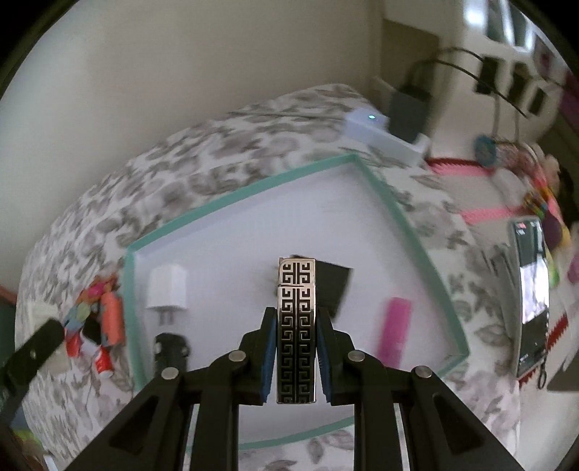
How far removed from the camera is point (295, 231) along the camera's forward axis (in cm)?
22.2

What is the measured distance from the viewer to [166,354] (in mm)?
160

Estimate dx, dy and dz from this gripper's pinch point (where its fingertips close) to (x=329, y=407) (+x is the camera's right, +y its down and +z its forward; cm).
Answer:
(2.9, 8.9, 2.3)

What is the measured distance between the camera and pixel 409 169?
24.2 cm

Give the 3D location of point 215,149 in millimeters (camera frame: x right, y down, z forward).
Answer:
(-123, -167, 306)

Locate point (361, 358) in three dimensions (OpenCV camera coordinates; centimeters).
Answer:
(2.6, 3.9, 7.5)

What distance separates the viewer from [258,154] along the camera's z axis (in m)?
0.281

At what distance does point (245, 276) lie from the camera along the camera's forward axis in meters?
0.210

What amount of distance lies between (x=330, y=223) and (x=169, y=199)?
221mm

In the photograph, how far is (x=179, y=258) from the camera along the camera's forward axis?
9.02 inches

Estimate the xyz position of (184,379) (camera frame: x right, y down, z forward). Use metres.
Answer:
(-0.040, 0.046, 0.066)

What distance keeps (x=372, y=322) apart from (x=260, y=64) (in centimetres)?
47.5

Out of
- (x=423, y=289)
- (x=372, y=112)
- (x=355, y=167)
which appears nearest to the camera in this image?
(x=423, y=289)

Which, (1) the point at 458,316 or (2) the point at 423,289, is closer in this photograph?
(1) the point at 458,316

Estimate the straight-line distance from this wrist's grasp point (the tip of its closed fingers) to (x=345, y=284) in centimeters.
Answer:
5.3

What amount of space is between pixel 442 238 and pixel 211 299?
246 millimetres

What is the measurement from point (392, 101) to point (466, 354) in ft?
0.864

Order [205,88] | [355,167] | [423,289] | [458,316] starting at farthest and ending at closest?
[205,88]
[355,167]
[423,289]
[458,316]

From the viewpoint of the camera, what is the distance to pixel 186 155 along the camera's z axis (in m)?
0.313

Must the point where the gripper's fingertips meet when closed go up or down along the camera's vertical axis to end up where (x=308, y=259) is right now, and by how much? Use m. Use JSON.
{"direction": "up", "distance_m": 0.034}

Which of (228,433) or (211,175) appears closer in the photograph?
(228,433)

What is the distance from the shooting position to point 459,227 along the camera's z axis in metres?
0.202

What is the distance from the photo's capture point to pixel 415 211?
0.709 ft

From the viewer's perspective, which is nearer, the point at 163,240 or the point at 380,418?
the point at 380,418

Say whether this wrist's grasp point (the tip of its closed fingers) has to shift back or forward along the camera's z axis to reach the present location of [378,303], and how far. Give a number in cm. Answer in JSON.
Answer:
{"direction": "forward", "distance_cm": 5.3}

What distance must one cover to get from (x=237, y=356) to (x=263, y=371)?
1.2 cm

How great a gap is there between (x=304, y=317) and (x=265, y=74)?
0.463 m
